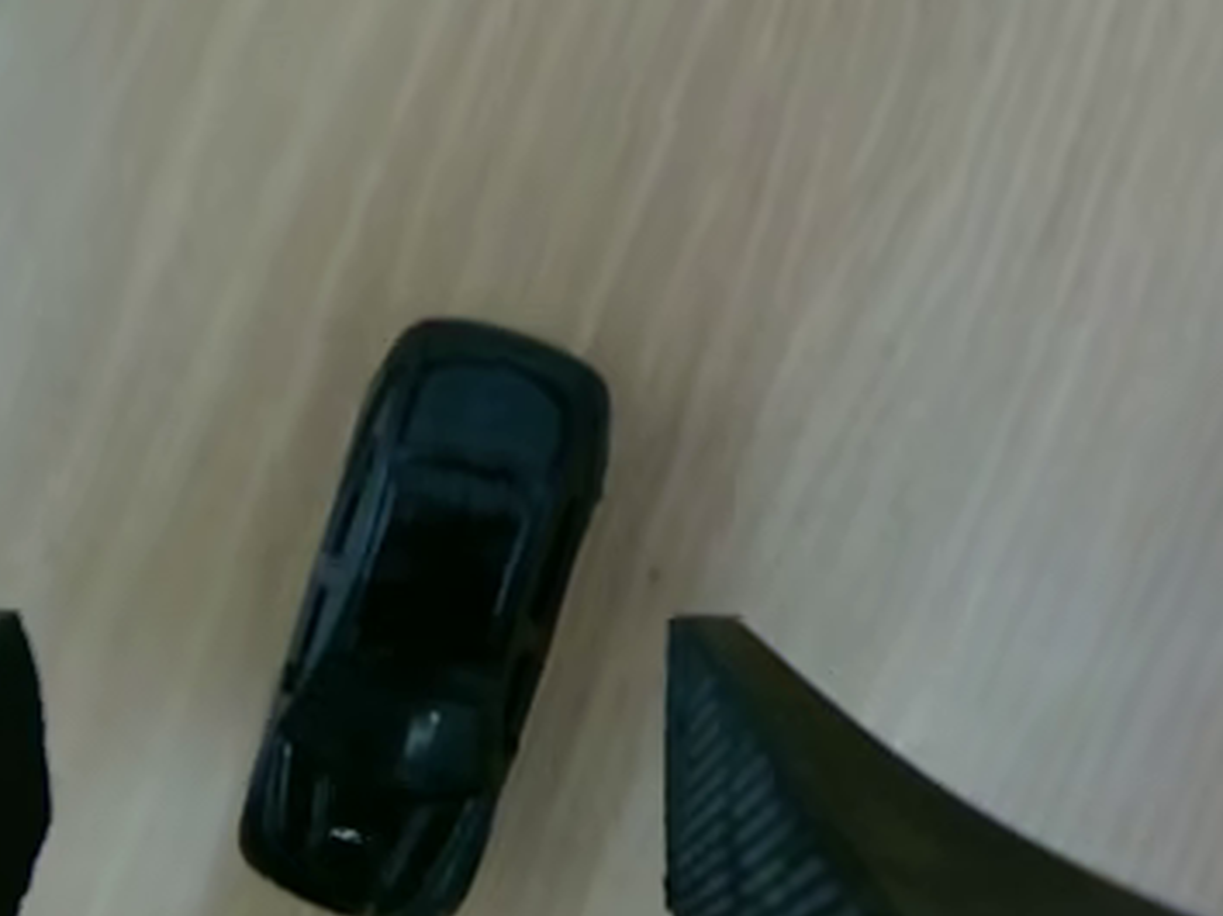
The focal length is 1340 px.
1. Would you mind estimating how wide the black toy car is in centimetres?
Somewhere near 2.7 centimeters.
2. Depth reading at the black toy car in centimetres?
Around 14.5 centimeters.
3. wondering how long the black toy car is
(Unit: centimetres)
Best guess, 6.7 centimeters.
